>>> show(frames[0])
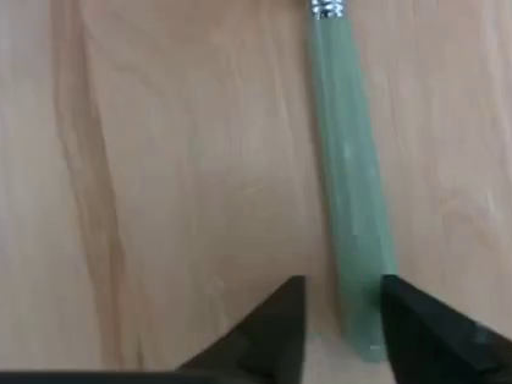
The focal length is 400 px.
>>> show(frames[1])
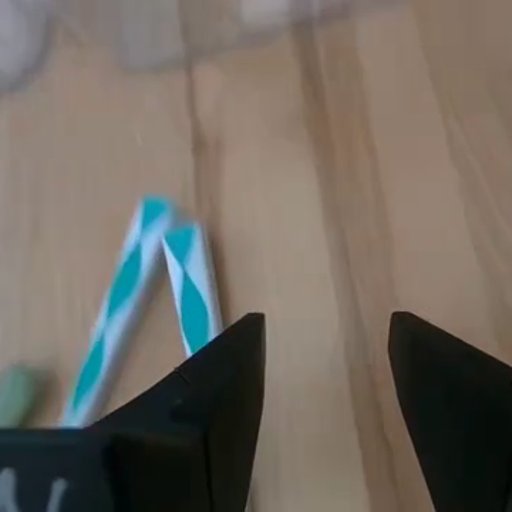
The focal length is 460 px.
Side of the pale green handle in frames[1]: left.
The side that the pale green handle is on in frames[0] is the right.
